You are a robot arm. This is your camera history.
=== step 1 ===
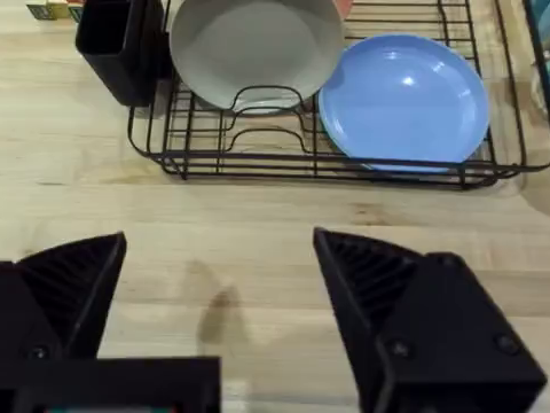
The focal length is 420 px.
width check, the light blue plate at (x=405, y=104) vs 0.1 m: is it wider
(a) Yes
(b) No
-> a
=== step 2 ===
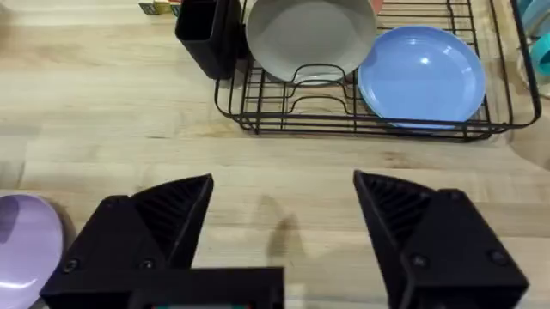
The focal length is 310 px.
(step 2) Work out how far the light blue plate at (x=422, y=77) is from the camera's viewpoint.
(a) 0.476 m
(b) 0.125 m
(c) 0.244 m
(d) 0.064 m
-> a
